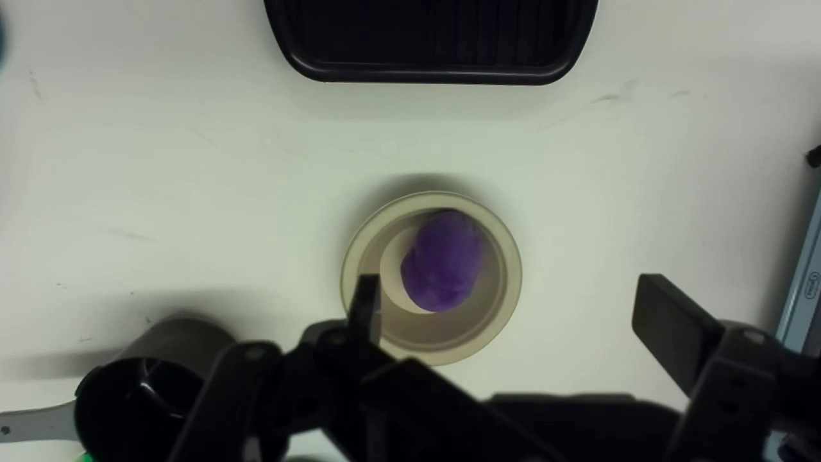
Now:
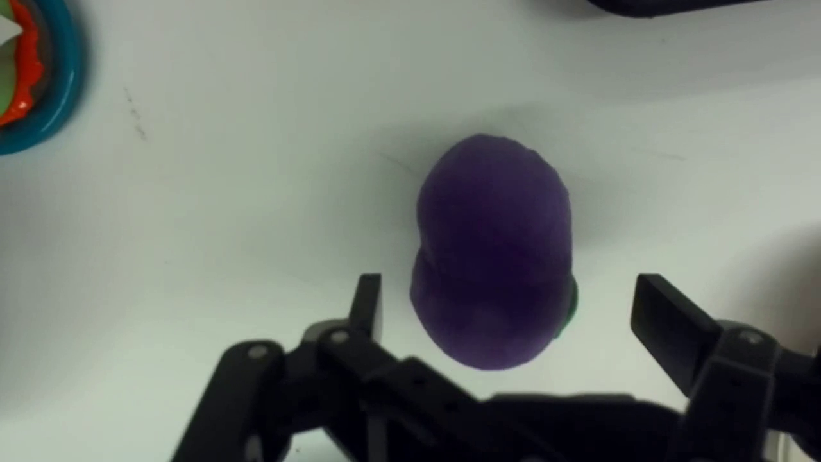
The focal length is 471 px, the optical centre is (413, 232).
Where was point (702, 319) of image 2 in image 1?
on the gripper
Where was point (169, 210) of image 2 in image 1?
[54, 143]
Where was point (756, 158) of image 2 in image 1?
[392, 156]
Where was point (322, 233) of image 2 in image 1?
[153, 168]
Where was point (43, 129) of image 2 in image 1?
out of view
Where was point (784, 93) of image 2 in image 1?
[406, 125]
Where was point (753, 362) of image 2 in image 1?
on the gripper
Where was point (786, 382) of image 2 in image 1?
on the gripper
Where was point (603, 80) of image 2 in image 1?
[316, 104]
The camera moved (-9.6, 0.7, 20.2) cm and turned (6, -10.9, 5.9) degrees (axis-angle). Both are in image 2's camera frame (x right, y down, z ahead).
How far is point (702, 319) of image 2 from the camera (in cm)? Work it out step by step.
Match in image 1: it moves with the camera, so can't triangulate
Depth by eye ~ 12.6 cm
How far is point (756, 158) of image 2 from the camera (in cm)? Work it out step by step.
Match in image 1: (392, 156)
Lens distortion: small
Without the rotation = (392, 156) rotated by (-6, 10.9, -5.9) degrees = (477, 204)
Disparity in x = 477 - 756 = -279 px
Pixels from centre = 477 - 413 = 64 px
Depth = (focal length * move right - pixels from centre * move ahead) / disparity = (471 * (-9.6) - 64 * 20.2) / (-279) = (-4521.6 - 1292.8) / (-279) = -5814.4 / (-279) = 20.8 cm
